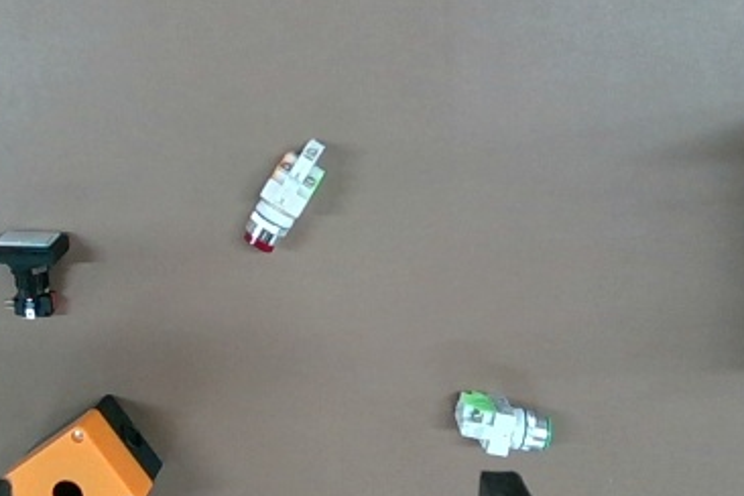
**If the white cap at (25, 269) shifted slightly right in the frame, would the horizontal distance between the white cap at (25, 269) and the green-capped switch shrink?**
yes

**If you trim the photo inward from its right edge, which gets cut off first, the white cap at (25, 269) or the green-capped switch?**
the green-capped switch

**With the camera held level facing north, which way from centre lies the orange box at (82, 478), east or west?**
west

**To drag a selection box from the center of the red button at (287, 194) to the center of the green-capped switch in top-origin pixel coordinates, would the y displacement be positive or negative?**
positive

